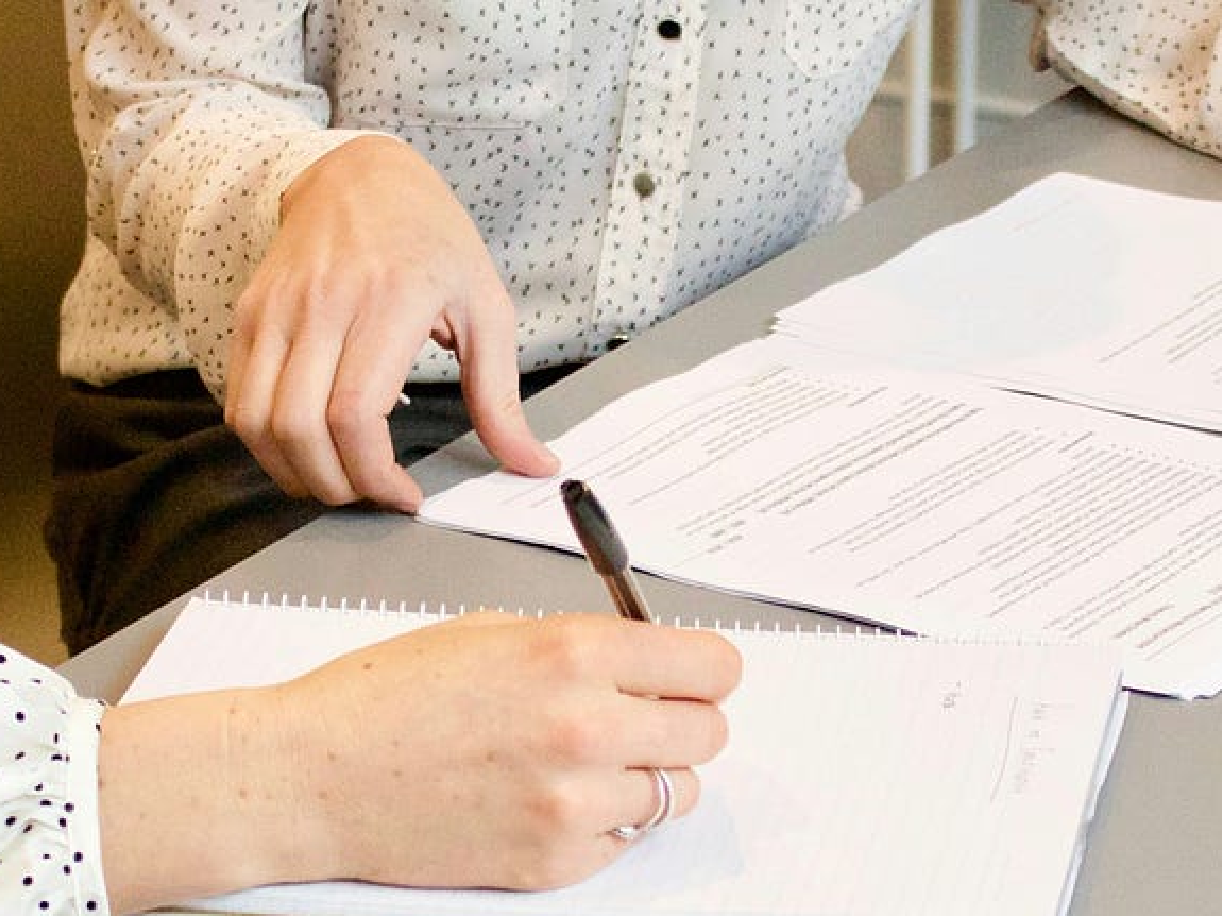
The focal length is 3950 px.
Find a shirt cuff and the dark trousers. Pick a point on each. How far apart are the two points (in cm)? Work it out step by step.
Shirt cuff: pixel (243, 249), depth ≈ 123.5 cm
Dark trousers: pixel (183, 492), depth ≈ 132.7 cm
Difference in the image plane ≈ 8.1 cm
Depth difference = 132.7 - 123.5 = 9.2 cm
Distance = √(difference in the image plane² + depth difference²) = √(8.1² + 9.2²) = 12.3 cm
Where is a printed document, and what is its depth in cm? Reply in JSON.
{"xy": [982, 515], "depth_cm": 110.0}
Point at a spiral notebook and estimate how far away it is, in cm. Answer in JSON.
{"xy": [781, 827], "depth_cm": 93.6}
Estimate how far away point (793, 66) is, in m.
1.461
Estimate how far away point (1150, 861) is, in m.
0.926
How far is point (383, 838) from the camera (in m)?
0.920
